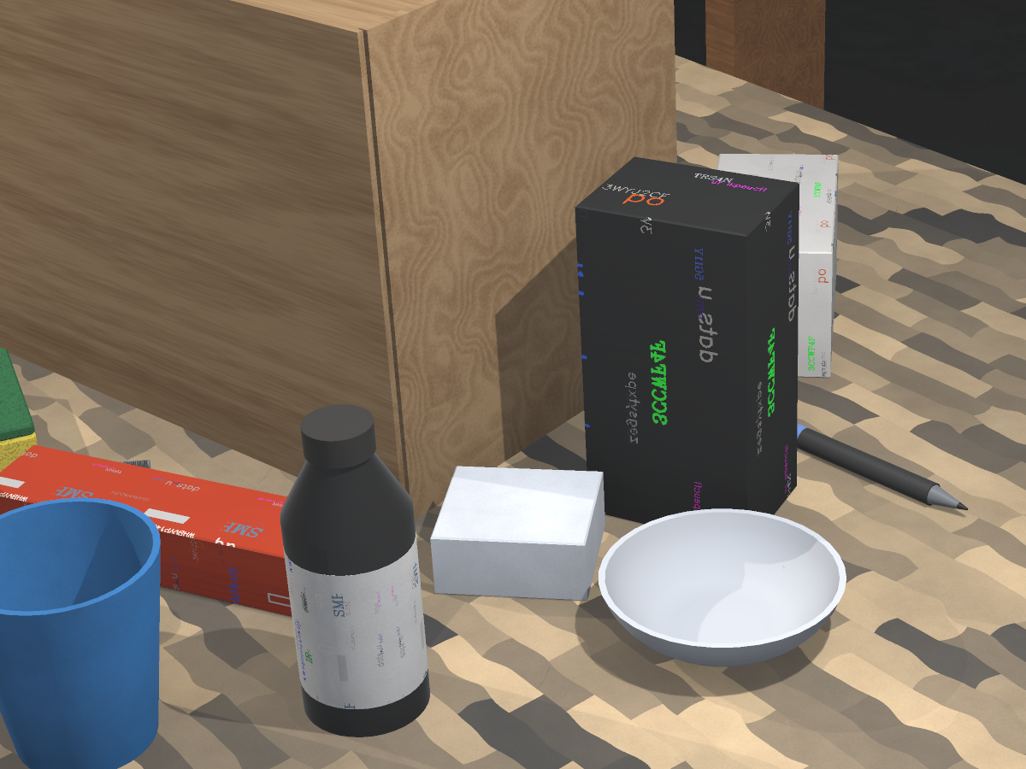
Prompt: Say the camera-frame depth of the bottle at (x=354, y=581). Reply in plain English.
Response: 0.897 meters from the camera.

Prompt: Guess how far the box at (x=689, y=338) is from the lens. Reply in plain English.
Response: Somewhere near 1.006 meters.

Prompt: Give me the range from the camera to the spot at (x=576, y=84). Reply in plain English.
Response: Looks like 1.087 meters.

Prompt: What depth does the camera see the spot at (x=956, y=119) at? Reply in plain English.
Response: Depth: 3.864 meters.

